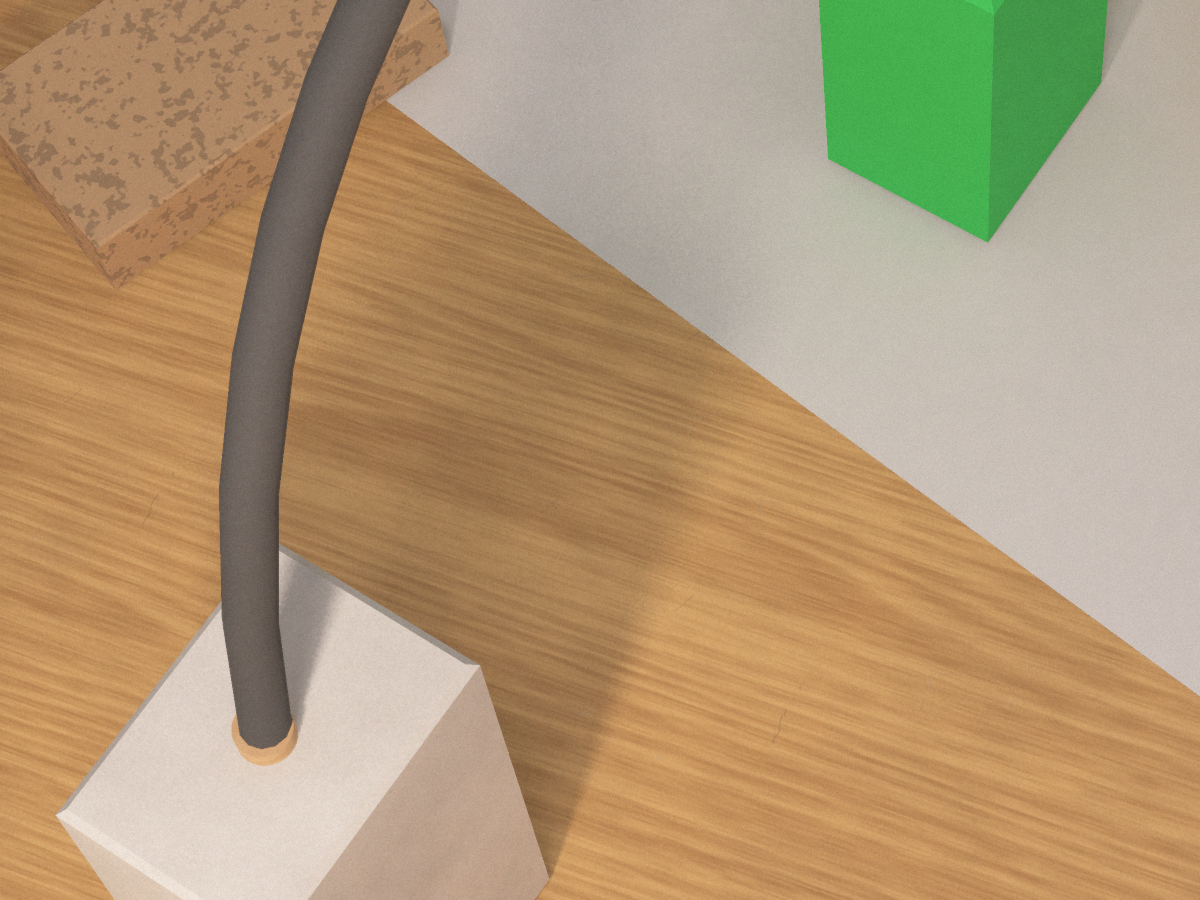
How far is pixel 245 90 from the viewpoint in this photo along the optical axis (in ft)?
2.905

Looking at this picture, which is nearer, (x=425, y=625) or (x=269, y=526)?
(x=269, y=526)

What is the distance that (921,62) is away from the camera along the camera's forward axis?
0.811 m

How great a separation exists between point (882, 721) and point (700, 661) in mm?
49

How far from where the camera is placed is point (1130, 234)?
0.868 metres

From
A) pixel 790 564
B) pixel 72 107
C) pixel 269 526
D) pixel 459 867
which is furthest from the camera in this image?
pixel 72 107

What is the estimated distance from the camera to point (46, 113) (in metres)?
0.888

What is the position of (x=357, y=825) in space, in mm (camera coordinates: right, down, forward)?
(-50, 77, 665)

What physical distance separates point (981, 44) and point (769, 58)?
4.93 inches

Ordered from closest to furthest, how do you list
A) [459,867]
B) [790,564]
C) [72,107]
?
1. [459,867]
2. [790,564]
3. [72,107]

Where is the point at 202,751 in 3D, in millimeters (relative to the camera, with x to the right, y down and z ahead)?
(-82, 62, 674)

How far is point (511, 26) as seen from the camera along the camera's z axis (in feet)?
3.005

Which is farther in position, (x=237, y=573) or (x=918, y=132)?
(x=918, y=132)

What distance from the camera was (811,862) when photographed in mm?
798

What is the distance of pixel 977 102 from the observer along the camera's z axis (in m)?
0.811

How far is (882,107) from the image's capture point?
0.843 m

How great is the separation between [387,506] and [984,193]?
0.176 metres

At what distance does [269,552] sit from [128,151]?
0.945ft

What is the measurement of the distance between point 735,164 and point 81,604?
21.3cm

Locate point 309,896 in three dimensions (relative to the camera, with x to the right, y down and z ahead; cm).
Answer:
(-5.9, 9.1, 65.9)

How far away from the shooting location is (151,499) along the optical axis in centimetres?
86.0

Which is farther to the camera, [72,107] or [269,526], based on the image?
[72,107]

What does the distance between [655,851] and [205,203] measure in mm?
222
